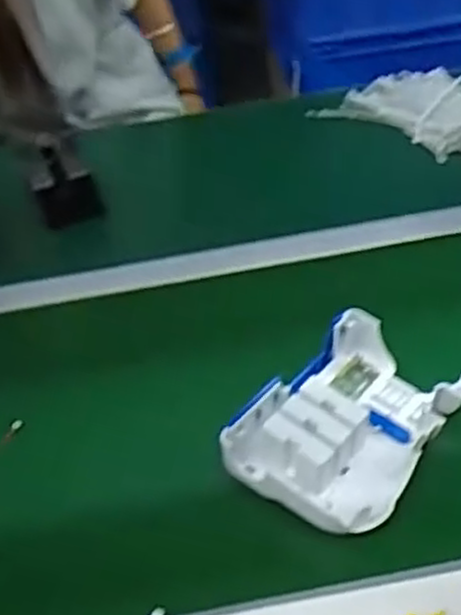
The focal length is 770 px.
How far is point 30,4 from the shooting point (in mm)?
1275

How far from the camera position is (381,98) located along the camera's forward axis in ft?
3.611

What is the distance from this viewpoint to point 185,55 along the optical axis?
1.487 m

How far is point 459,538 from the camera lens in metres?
0.958

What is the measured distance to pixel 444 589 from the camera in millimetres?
523

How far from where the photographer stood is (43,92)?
1.337m

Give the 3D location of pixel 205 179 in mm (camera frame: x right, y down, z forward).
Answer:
(-34, -203, 1339)

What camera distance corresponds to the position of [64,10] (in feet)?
4.147

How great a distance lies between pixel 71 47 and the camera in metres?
1.278

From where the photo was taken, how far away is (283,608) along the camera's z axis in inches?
21.01
